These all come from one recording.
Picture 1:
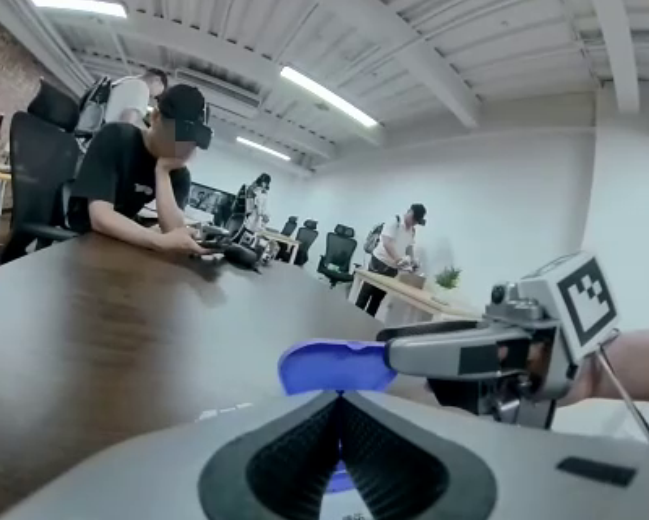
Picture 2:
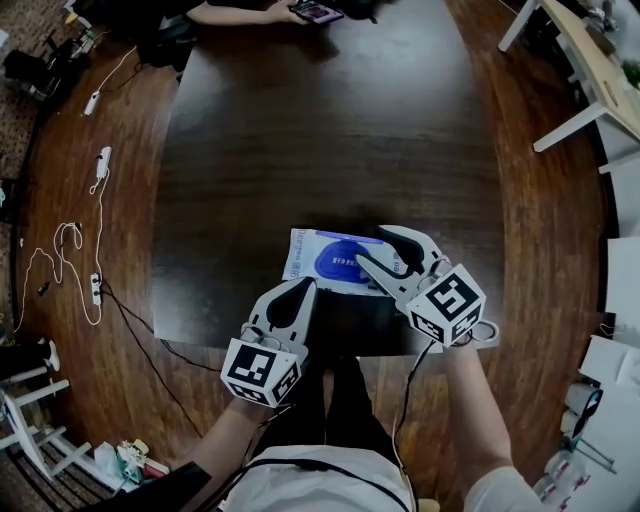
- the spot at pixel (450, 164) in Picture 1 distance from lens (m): 2.55
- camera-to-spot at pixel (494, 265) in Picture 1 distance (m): 2.00
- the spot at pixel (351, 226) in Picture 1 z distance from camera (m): 3.94
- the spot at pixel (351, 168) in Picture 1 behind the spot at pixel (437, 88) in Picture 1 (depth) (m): 2.26
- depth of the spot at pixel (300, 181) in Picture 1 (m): 5.45
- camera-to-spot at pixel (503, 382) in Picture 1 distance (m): 0.16
